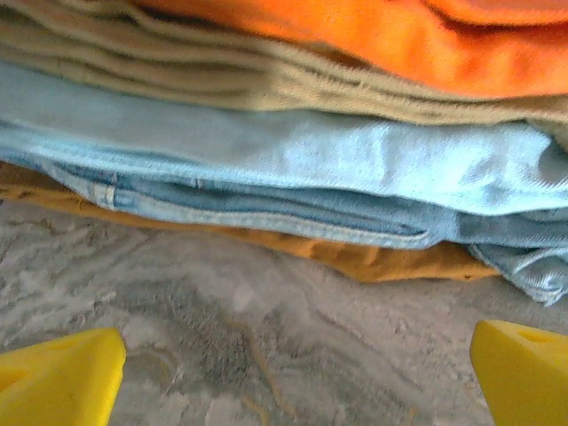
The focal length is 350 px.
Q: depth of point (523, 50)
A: About 11.1 cm.
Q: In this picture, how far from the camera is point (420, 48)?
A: About 11.1 cm.
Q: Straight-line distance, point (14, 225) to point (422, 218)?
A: About 24.9 cm.
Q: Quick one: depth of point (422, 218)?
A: About 17.6 cm.
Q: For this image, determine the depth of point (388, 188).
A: About 16.3 cm.
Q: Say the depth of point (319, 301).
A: About 18.4 cm.
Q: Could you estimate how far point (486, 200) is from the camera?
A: About 16.9 cm.
